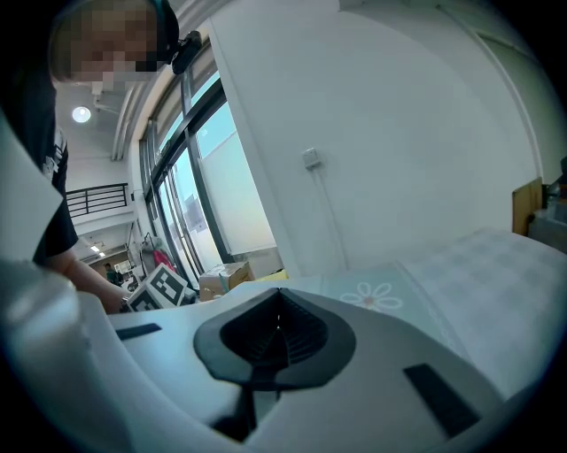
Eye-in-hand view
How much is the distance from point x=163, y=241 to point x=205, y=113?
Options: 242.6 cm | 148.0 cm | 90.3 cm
242.6 cm
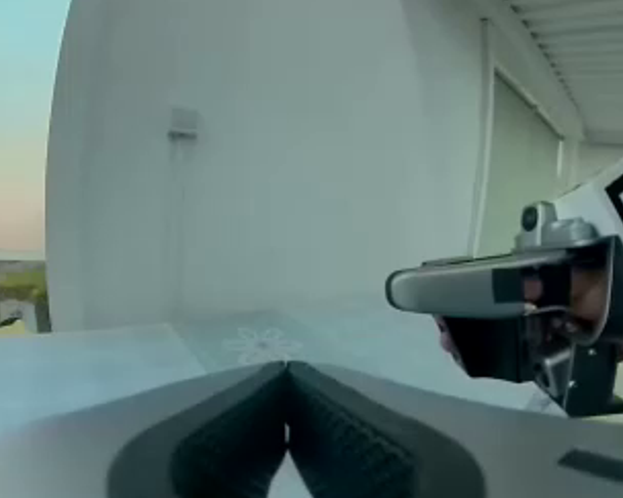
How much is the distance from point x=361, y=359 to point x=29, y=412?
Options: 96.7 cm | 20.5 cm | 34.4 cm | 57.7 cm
57.7 cm
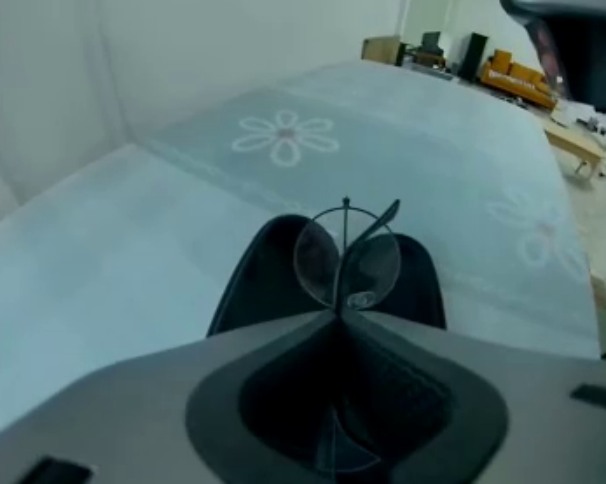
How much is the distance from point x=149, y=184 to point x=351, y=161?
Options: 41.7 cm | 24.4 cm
24.4 cm
